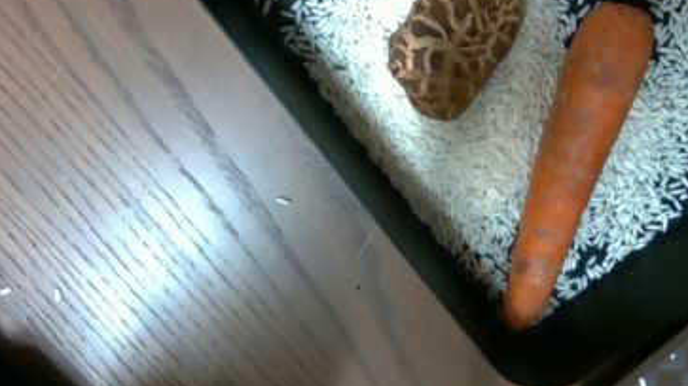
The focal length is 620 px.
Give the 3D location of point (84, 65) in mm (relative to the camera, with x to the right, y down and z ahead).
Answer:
(-104, -51, 258)

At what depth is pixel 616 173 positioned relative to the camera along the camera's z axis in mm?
250

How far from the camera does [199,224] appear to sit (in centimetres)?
26.9

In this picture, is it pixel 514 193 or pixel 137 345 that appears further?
pixel 137 345

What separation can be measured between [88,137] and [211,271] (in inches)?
2.96

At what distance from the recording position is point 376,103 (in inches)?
9.90

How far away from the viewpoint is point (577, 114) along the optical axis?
0.224m

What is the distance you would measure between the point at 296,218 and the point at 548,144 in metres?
0.108

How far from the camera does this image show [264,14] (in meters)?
0.248

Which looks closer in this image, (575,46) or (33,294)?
(575,46)

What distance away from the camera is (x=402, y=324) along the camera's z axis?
0.893 feet

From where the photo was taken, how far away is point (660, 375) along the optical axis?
267 mm

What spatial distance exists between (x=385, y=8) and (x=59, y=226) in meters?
0.166

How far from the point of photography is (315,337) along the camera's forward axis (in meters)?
0.276

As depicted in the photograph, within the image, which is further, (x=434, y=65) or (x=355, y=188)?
(x=355, y=188)

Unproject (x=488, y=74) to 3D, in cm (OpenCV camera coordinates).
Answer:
(5.5, -4.5, 23.1)

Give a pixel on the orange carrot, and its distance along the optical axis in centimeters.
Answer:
[571, 150], 22.8 centimeters

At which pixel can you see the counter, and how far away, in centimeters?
(10, 150), 26.8 centimeters

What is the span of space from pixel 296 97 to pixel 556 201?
0.363 ft
